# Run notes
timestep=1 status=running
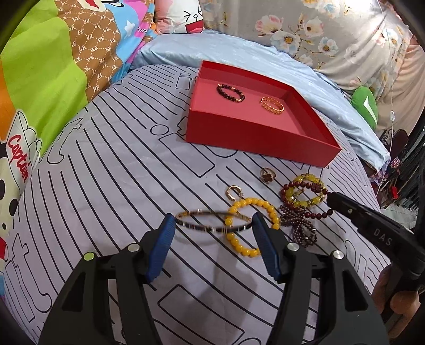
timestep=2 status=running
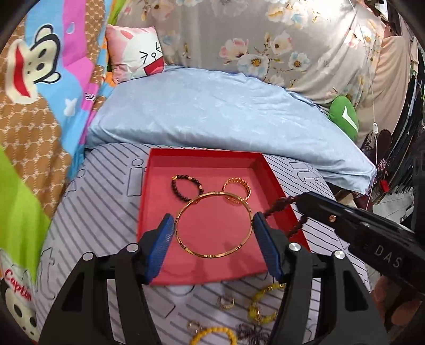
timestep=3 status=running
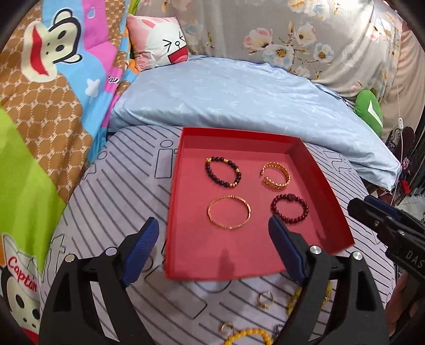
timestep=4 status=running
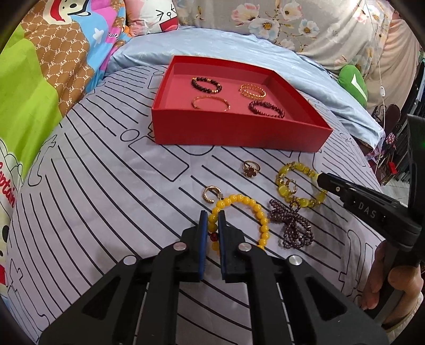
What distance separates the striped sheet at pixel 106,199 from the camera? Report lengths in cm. 13.4 cm, roughly.
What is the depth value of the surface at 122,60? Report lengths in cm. 33.1 cm, roughly.
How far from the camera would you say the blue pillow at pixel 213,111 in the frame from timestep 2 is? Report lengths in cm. Its depth is about 49.5 cm.
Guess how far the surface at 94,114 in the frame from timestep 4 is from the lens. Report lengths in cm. Depth: 20.2 cm.
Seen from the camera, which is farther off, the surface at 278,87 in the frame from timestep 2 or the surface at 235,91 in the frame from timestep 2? My answer is the surface at 278,87 in the frame from timestep 2.
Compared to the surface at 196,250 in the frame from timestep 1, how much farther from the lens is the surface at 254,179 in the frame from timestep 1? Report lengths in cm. It's 6.2 cm farther away.
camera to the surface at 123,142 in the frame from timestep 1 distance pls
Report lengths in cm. Looks like 18.3 cm.
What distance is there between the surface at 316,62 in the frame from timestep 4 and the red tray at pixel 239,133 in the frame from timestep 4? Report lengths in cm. It comes to 128.2 cm.
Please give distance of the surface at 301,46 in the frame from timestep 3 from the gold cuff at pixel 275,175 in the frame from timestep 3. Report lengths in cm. About 104.4 cm.
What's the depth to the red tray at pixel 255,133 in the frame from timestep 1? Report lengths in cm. Depth: 18.7 cm.
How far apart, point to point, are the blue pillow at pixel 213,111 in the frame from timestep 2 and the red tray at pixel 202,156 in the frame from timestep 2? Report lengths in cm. They're about 23.0 cm apart.
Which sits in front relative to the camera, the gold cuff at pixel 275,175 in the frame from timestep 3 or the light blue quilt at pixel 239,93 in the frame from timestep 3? The gold cuff is closer.
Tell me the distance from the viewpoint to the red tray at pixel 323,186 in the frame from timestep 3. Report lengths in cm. About 22.9 cm from the camera.
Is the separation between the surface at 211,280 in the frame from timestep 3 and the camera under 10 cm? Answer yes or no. No.
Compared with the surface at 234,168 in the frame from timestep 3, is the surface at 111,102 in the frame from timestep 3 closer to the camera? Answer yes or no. No.
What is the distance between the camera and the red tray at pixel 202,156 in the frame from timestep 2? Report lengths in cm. Its depth is about 33.3 cm.
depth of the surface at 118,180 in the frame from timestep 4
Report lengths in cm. Roughly 14.7 cm from the viewpoint.
